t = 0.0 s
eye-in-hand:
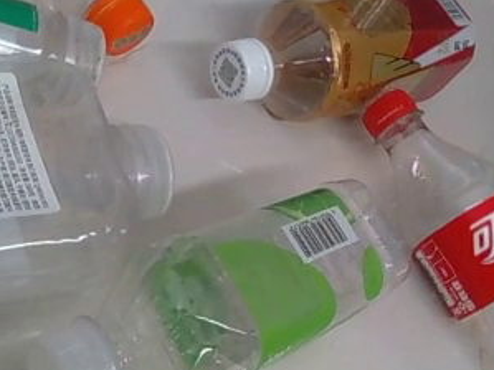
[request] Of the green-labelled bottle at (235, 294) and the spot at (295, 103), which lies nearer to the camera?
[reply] The green-labelled bottle at (235, 294)
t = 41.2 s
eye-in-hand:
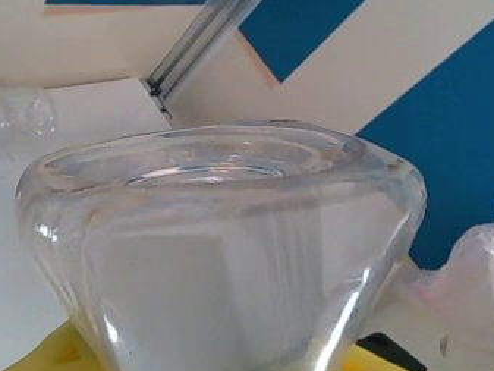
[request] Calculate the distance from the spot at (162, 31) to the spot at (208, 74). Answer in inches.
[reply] Approximately 4.1 in
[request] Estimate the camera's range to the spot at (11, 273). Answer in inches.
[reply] Approximately 19.6 in
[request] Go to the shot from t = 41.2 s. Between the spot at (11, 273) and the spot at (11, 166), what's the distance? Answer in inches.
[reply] Approximately 4.6 in
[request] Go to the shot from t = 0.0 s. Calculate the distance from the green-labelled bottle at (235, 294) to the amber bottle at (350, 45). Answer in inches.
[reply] Approximately 6.7 in
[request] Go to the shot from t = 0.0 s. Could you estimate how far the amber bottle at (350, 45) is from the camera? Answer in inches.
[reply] Approximately 13.4 in
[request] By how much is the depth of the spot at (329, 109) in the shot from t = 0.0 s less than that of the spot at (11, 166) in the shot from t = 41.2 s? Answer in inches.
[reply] 8.1 in
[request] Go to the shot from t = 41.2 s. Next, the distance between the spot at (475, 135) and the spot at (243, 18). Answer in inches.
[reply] Approximately 12.6 in
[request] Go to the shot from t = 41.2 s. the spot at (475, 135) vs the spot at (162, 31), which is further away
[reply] The spot at (162, 31)
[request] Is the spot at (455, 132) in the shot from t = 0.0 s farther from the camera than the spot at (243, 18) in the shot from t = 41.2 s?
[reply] No
